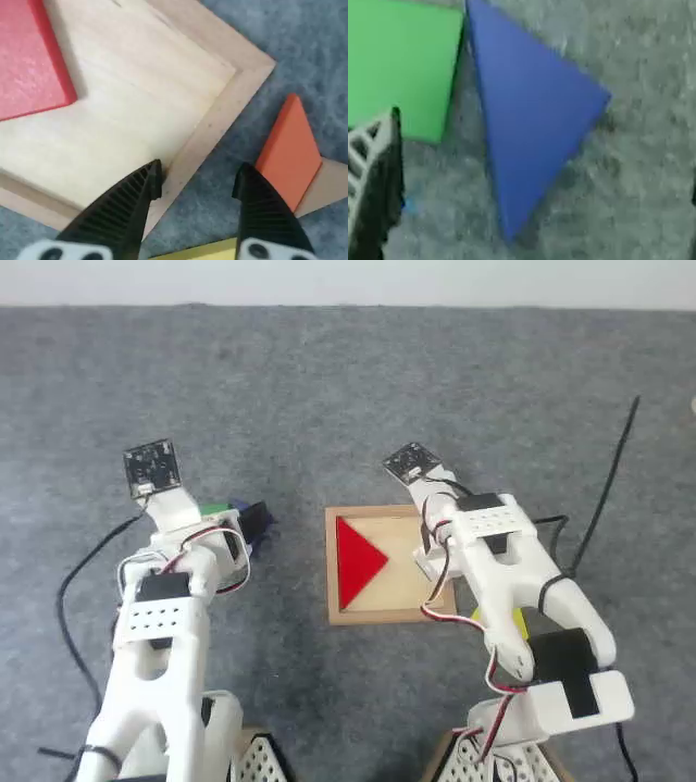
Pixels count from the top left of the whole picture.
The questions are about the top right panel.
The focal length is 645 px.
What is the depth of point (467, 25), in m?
0.18
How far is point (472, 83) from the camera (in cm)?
17.7
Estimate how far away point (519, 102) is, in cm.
16.8
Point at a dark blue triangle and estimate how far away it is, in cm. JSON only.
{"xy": [527, 103], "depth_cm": 16.8}
